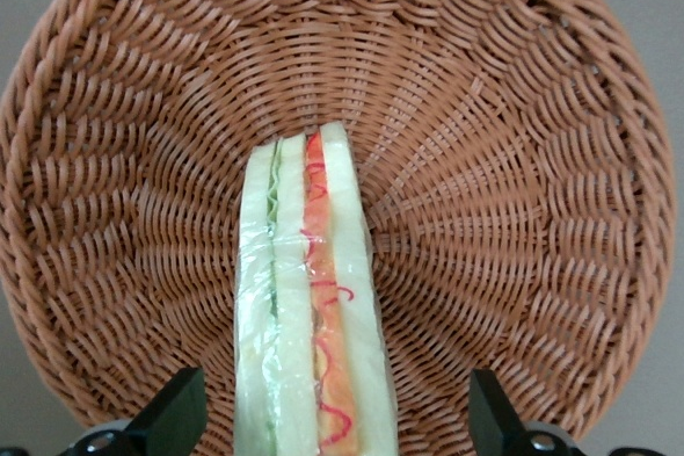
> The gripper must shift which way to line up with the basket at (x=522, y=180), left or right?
Right
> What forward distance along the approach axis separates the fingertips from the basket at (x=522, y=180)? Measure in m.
0.076 meters
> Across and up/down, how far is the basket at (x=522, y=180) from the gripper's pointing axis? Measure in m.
0.088 meters right / 0.067 meters up
